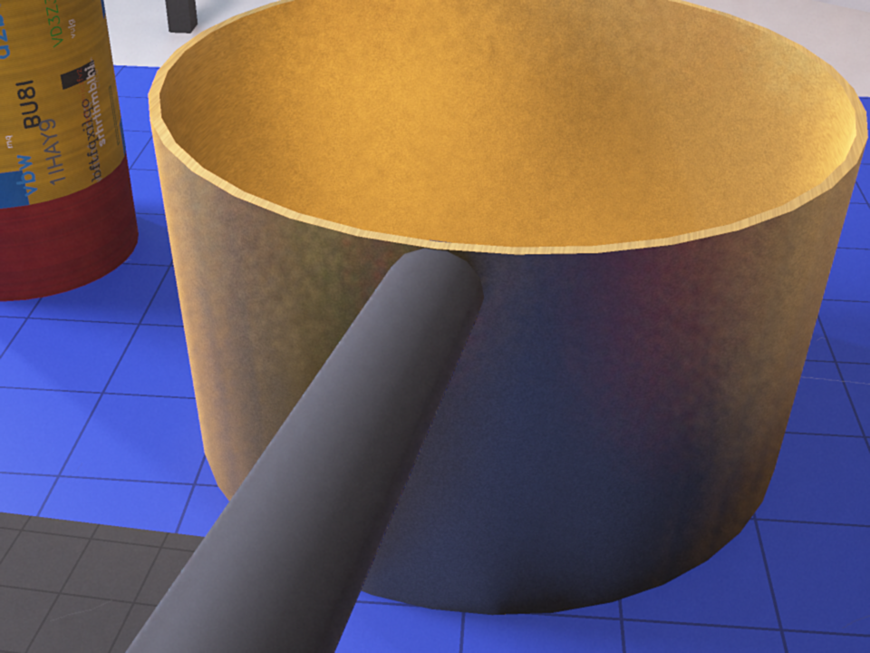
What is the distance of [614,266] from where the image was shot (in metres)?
0.24

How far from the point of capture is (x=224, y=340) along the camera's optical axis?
29.3 centimetres

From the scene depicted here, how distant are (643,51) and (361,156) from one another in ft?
0.36

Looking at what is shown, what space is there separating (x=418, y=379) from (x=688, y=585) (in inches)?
6.26

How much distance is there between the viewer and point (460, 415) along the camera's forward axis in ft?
0.87

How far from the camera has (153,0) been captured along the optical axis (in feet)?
11.09

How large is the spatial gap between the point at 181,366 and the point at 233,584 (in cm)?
27.8

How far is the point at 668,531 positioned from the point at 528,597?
4.2cm

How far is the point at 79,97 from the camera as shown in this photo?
408 millimetres

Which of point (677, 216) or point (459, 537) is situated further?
point (677, 216)

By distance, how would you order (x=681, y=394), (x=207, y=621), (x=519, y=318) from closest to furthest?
(x=207, y=621) < (x=519, y=318) < (x=681, y=394)

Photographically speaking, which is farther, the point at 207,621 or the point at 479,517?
the point at 479,517

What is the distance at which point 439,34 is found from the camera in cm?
41.0

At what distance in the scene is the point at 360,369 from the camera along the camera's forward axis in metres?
0.18

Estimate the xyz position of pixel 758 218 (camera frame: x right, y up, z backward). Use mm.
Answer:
(73, 25, -253)

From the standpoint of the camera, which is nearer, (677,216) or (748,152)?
(748,152)

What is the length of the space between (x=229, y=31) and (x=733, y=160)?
17.5 centimetres

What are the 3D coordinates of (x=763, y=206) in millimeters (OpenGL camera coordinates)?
(110, 40, -374)

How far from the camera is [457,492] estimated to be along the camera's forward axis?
279mm

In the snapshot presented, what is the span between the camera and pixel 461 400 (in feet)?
0.86

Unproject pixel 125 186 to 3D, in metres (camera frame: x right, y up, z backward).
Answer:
(-0.125, 0.057, -0.451)

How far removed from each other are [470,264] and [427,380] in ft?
0.18

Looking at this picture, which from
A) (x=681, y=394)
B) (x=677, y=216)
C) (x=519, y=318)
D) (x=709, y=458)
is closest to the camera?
(x=519, y=318)
